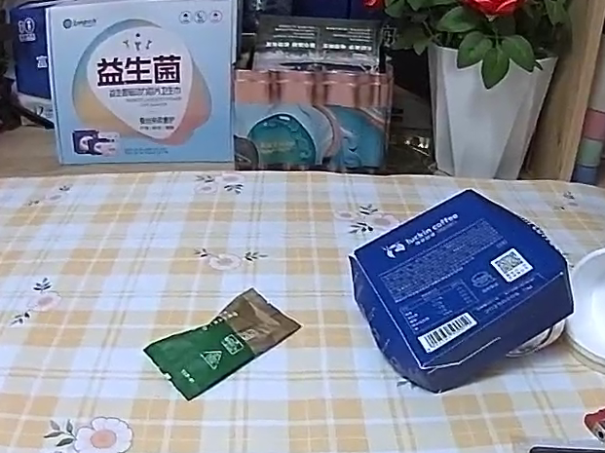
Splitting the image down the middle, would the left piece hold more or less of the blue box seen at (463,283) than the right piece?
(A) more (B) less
(B)
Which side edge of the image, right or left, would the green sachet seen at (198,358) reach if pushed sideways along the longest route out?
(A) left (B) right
(B)
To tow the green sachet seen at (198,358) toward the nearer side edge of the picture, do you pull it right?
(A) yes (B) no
(B)
